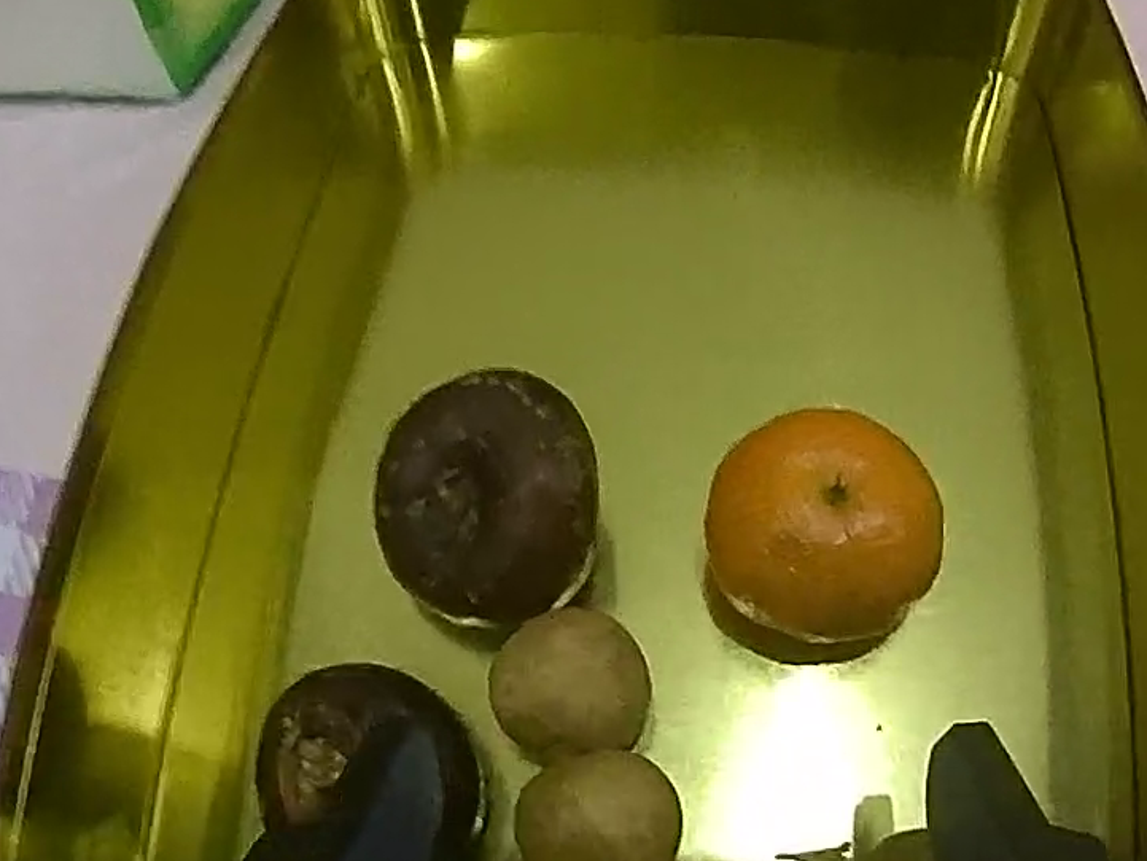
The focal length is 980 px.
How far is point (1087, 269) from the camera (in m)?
0.193
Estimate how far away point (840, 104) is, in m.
0.221
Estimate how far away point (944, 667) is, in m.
0.163
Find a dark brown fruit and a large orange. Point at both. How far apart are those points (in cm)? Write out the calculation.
Dark brown fruit: pixel (482, 484), depth ≈ 14.9 cm
Large orange: pixel (828, 527), depth ≈ 14.4 cm
Gap in the image plane ≈ 5.3 cm
Depth gap = 14.9 − 14.4 = 0.5 cm
Straight-line distance = √(gap in the image plane² + depth gap²) = √(5.3² + 0.5²) = 5.3 cm
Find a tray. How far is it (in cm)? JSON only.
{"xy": [713, 161], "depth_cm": 21.2}
